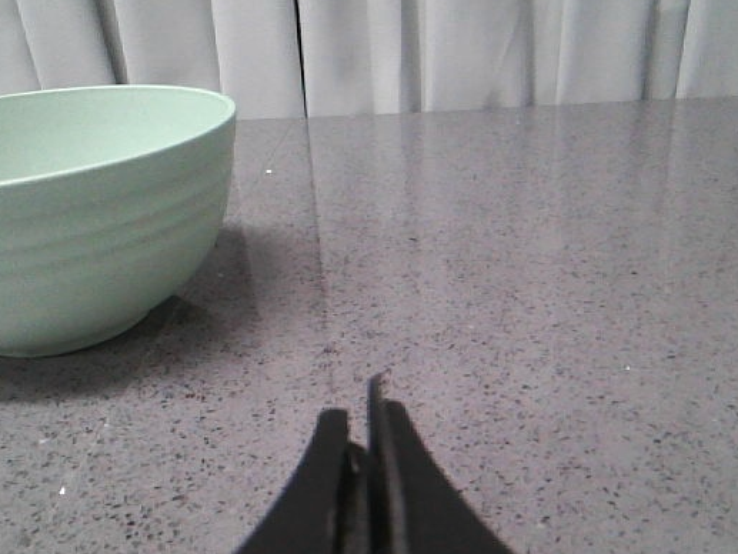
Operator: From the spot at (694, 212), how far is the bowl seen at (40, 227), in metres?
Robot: 0.372 metres
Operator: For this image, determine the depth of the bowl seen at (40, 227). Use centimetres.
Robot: 24.7 centimetres
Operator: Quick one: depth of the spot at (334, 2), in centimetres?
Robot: 70.2 centimetres
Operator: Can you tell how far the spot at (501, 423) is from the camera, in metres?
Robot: 0.261 metres
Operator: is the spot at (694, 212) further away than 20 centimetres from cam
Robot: yes
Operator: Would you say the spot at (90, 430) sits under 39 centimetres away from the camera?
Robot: yes
